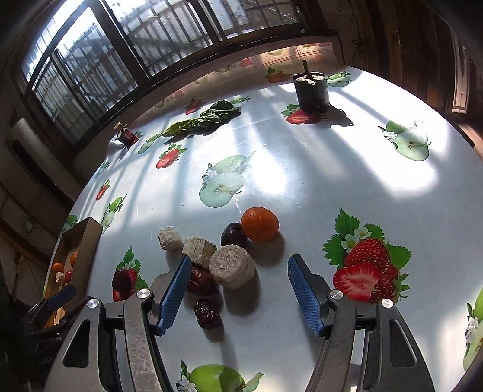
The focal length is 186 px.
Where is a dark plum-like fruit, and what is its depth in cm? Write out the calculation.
Location: (233, 234)
Endpoints: (222, 233), (246, 236)
Size in the image = √((246 - 222)² + (236 - 233)²) = 24 px
Actual size ≈ 2.1 cm
Distance from the camera = focal length × actual size / size in the image = 186 × 2.1 / 24 = 16.3 cm
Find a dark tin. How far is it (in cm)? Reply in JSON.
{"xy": [311, 90], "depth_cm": 23.1}
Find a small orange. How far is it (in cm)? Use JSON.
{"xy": [259, 224], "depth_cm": 14.9}
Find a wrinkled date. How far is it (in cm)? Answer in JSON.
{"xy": [199, 280], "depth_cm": 13.7}
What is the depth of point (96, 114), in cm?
115.9
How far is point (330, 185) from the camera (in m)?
0.170
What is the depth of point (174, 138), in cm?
39.9
